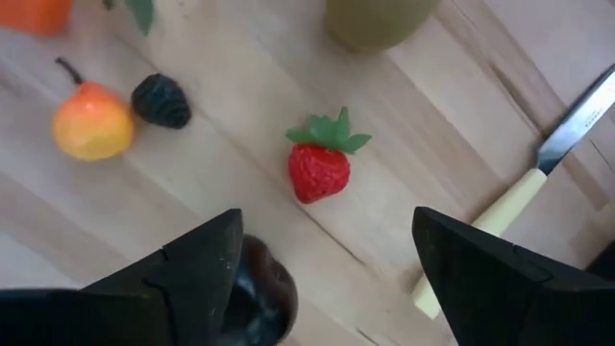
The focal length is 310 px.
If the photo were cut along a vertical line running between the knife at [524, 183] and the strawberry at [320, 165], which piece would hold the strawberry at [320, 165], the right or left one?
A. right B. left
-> B
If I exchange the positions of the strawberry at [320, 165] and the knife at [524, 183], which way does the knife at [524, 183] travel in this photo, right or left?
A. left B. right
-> A
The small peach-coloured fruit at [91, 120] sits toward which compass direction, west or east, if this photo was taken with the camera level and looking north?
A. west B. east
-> A
